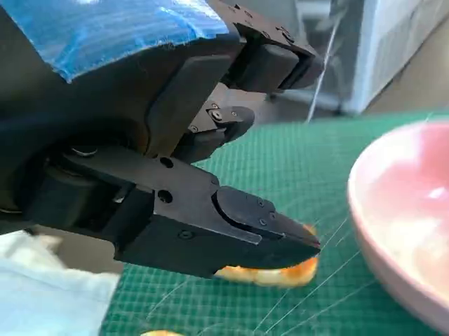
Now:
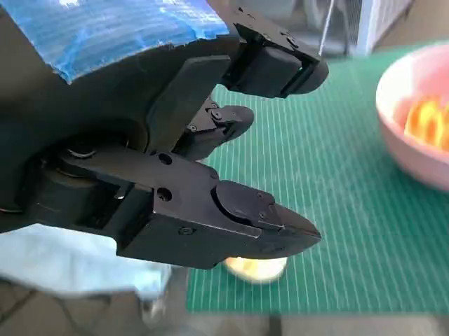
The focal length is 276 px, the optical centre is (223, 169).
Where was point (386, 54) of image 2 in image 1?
[381, 126]
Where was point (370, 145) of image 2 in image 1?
[353, 242]
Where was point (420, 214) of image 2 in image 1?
out of view
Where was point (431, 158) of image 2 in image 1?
[435, 303]
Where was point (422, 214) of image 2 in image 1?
out of view
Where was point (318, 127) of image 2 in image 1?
[292, 208]
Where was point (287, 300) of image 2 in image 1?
out of view
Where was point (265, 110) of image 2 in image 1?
[233, 177]
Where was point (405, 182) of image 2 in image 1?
[399, 306]
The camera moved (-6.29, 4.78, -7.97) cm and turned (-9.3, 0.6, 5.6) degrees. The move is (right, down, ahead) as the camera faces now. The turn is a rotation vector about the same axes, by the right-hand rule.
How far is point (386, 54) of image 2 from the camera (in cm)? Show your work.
In image 1: (381, 126)
Lens distortion: small
Corrected for the turn = (381, 126) rotated by (9.3, -0.6, -5.6) degrees = (377, 63)
Parallax in x = 377 − 386 = -9 px, too small to triangulate
Depth by eye ≈ 47.6 cm
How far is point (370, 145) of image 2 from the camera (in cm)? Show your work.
In image 1: (353, 242)
Lens distortion: small
Corrected for the turn = (353, 242) rotated by (9.3, -0.6, -5.6) degrees = (350, 183)
Parallax in y = 183 − 145 = 38 px
Pixels from centre = 183 − 169 = 14 px
Depth = (focal length × move down − pixels from centre × move ahead) ÷ parallax = (276 × 4.78 − 14 × (-7.97)) ÷ 38 = (1319.28 − (-111.58)) ÷ 38 = 1430.86 ÷ 38 = 37.7 cm
